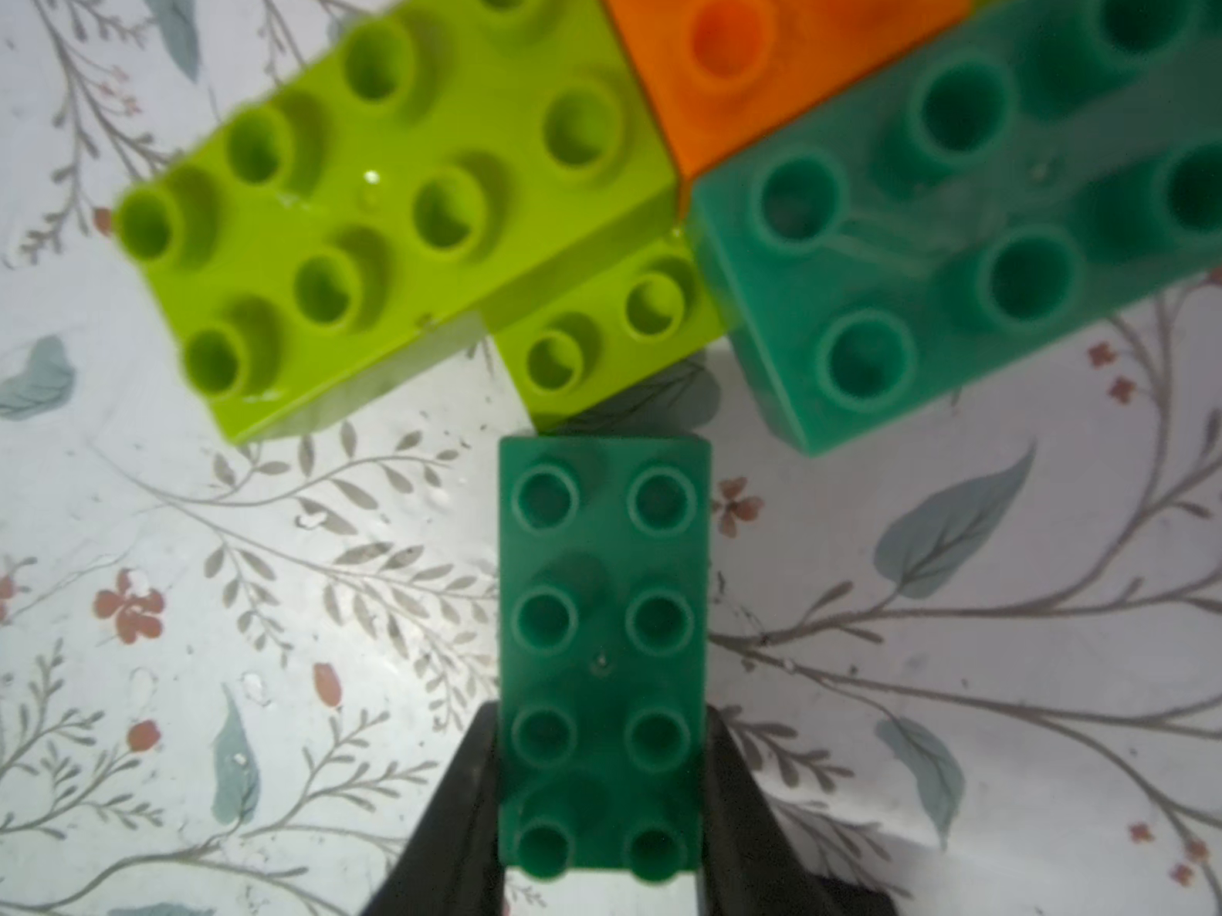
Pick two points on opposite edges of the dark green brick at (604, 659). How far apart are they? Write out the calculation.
True span ≈ 3.1 cm
Edges: (500, 658), (706, 660)
Span in pixels = √((706 − 500)² + (660 − 658)²) = 206 px
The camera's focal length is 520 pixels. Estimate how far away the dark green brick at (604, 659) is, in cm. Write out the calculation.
Distance = focal length × true span ÷ span in pixels = 520 × 3.1 ÷ 206 = 7.8 cm
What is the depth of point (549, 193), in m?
0.065
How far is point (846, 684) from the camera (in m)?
0.100
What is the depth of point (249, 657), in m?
0.115
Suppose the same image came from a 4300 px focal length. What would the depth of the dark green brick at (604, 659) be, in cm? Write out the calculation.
Distance = focal length × true span ÷ span in pixels = 4300 × 3.1 ÷ 206 = 64.7 cm
